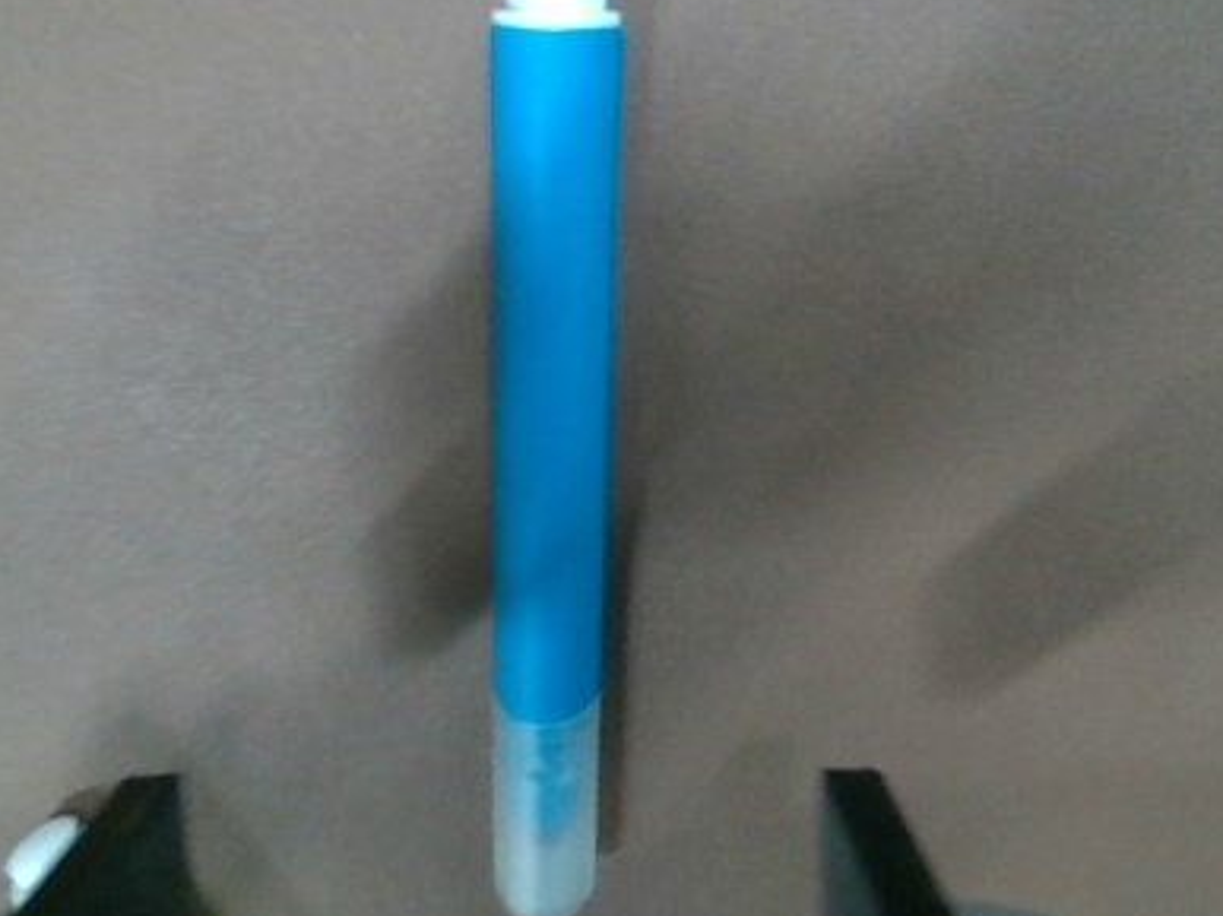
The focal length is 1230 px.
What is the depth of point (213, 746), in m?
0.189
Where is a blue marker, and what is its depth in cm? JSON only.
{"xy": [559, 45], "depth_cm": 13.6}
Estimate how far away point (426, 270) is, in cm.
16.1
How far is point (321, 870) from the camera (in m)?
0.194
